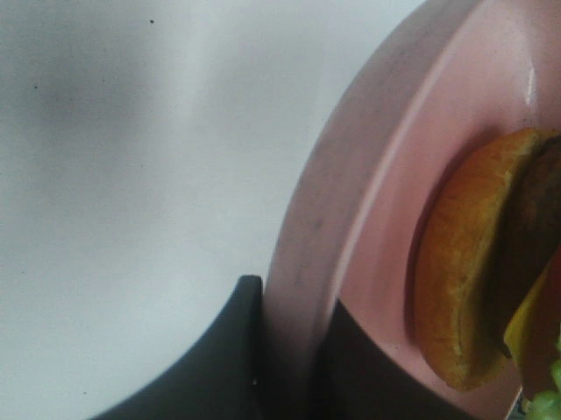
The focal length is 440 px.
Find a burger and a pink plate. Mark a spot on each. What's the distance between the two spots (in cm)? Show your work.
Burger: at (478, 262), depth ≈ 14.3 cm
Pink plate: at (324, 202), depth ≈ 8.2 cm
Difference across the image ≈ 5.9 cm
Depth difference = 14.3 - 8.2 = 6.1 cm
Total distance = sqrt(difference across the image^2 + depth difference^2) = sqrt(5.9^2 + 6.1^2) = 8.5 cm
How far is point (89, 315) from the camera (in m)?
0.220
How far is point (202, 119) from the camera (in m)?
0.239
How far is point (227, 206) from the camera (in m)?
0.260
